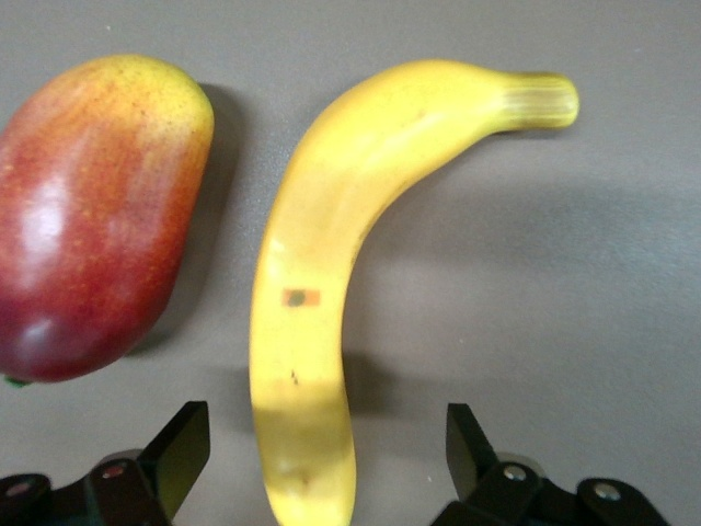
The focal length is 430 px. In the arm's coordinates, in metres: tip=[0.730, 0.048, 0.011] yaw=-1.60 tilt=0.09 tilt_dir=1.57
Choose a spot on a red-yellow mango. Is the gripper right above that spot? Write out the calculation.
Red-yellow mango: at (99, 214)
Where the gripper would land: (327, 428)
Offset right in the image ≈ -0.059 m
Offset up in the image ≈ 0.083 m
Image right, in the arm's axes = (cos(yaw), sin(yaw)) = (cos(-1.60), sin(-1.60)) = (-0.029, -1.000)
Image up, in the arm's axes = (-sin(yaw), cos(yaw)) = (1.000, -0.029)
Move = offset right × image right + offset up × image up = -0.059 × (-0.029, -1.000) + 0.083 × (1.000, -0.029) = (0.085, 0.057) m
New position = tip + move = (0.730, 0.048) + (0.085, 0.057) = (0.815, 0.105) m
Distance to move = √(0.085² + 0.057²) = 0.102 m
Lined up (within 0.02 m)? 0.102 ≥ 0.02, so no
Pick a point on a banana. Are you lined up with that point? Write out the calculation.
Banana: at (318, 296)
Where the gripper would land: (327, 428)
Offset right in the image ≈ 0.002 m
Offset up in the image ≈ 0.056 m
Image right, in the arm's axes = (cos(yaw), sin(yaw)) = (cos(-1.60), sin(-1.60)) = (-0.029, -1.000)
Image up, in the arm's axes = (-sin(yaw), cos(yaw)) = (1.000, -0.029)
Move = offset right × image right + offset up × image up = 0.002 × (-0.029, -1.000) + 0.056 × (1.000, -0.029) = (0.056, -0.004) m
New position = tip + move = (0.730, 0.048) + (0.056, -0.004) = (0.786, 0.044) m
Distance to move = √(0.056² + (-0.004)²) = 0.056 m
Lined up (within 0.02 m)? 0.056 ≥ 0.02, so no
